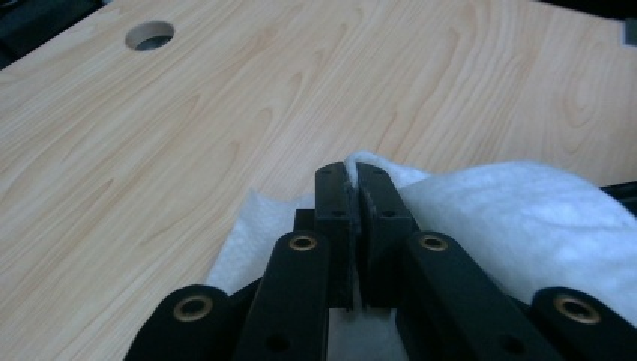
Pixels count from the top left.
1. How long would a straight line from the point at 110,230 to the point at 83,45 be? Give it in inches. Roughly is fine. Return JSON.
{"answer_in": 9}
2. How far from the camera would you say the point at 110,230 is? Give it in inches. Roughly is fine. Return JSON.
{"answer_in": 9}
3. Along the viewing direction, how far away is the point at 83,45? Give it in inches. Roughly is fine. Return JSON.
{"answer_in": 13}
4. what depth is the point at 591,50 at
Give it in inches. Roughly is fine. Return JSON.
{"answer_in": 12}
